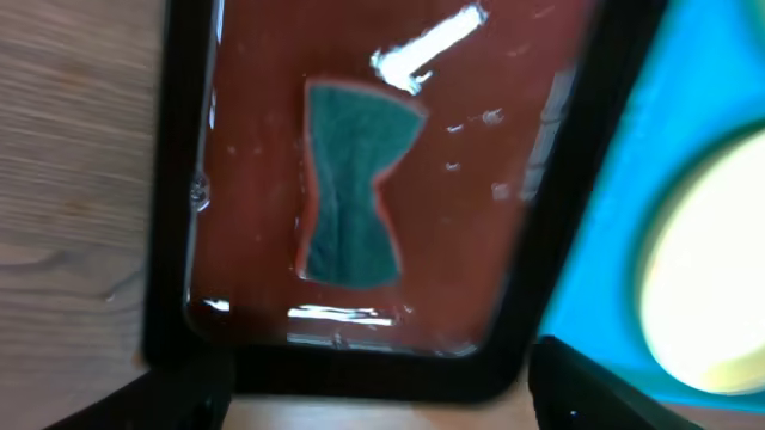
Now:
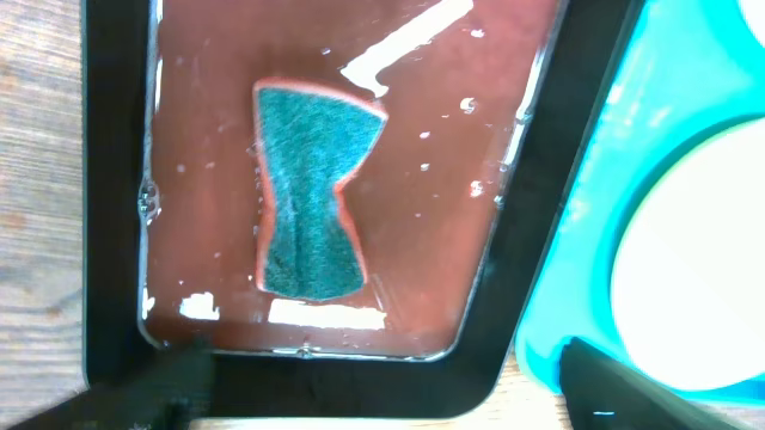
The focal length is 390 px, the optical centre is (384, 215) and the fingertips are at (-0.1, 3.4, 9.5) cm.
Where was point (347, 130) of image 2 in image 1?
[389, 127]
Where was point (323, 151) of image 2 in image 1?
[368, 145]
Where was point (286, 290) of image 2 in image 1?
[326, 278]
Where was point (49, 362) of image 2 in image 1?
[97, 346]
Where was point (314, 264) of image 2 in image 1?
[355, 253]
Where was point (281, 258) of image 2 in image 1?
[323, 247]
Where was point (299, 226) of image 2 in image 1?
[342, 216]
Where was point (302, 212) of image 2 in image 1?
[346, 203]
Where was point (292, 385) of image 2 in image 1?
[325, 374]
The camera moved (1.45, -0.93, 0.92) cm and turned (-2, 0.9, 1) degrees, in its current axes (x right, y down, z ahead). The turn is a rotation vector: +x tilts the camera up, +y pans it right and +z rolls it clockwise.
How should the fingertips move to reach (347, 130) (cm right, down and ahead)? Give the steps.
Match in image 1: (389, 127)
Lens distortion: small
Corrected for the turn = (389, 127) rotated by (2, -0.9, -1) degrees = (381, 113)
Shift in x = 381 - 347 = 34 px
Pixels from centre = 381 - 384 = -3 px
Depth = (focal length * move right - pixels from centre * move ahead) / shift = (390 * 1.45 - (-3) * 0.92) / 34 = (565.5 - (-2.76)) / 34 = 568.26 / 34 = 16.7 cm
Right of the camera = (x - centre x) * depth / focal length = (347 - 384) * 16.7 / 390 = -1.6 cm
Down from the camera = (y - centre y) * depth / focal length = (130 - 215) * 16.7 / 390 = -3.6 cm
From the fingertips = (right, down, depth) - fingertips = (-1.6, -3.6, 16.7) - (-0.1, 3.4, 9.5) = (-1.5, -7.0, 7.2) cm
If I closed now, would that point be between the fingertips? no
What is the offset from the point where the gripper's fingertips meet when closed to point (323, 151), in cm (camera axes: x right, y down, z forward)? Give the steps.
Match in image 1: (368, 145)
Lens distortion: small
Corrected for the turn = (368, 145) rotated by (2, -0.9, -1) degrees = (360, 131)
Shift in x = 360 - 323 = 37 px
Pixels from centre = 360 - 384 = -24 px
Depth = (focal length * move right - pixels from centre * move ahead) / shift = (390 * 1.45 - (-24) * 0.92) / 37 = (565.5 - (-22.08)) / 37 = 587.58 / 37 = 15.9 cm
Right of the camera = (x - centre x) * depth / focal length = (323 - 384) * 15.9 / 390 = -2.5 cm
Down from the camera = (y - centre y) * depth / focal length = (151 - 215) * 15.9 / 390 = -2.6 cm
From the fingertips = (right, down, depth) - fingertips = (-2.5, -2.6, 15.9) - (-0.1, 3.4, 9.5) = (-2.4, -6.0, 6.4) cm
If I closed now, would that point be between the fingertips? no
